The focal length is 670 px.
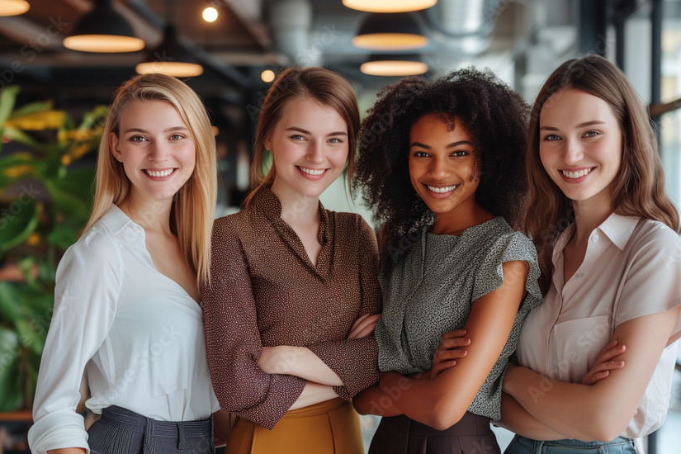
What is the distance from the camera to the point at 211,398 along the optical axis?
167cm

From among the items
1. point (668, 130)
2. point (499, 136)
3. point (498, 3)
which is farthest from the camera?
point (498, 3)

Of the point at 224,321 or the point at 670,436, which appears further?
the point at 670,436

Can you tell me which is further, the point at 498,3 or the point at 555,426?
the point at 498,3

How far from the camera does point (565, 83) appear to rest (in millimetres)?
1544

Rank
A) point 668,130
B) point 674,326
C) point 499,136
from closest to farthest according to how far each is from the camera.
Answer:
point 674,326
point 499,136
point 668,130

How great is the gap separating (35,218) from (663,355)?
107 inches

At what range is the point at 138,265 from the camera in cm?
157

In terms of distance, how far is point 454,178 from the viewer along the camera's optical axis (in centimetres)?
162

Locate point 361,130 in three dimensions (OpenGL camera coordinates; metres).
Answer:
(0.06, 0.27, -1.83)

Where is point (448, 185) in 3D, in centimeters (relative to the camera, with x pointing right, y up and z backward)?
(26, 10, -163)

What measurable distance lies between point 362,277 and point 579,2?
8.05 feet

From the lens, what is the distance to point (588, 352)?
1462mm

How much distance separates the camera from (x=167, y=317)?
5.13ft

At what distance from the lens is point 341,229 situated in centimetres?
183

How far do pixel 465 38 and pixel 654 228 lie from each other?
481cm

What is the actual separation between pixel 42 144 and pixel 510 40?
644cm

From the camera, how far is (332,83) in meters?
1.73

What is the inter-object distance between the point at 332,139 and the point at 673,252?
84cm

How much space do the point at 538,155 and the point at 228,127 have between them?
7.90m

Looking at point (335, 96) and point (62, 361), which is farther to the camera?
point (335, 96)

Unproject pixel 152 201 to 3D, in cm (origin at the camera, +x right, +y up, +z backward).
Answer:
(-48, 6, -169)

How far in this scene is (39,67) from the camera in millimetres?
8433
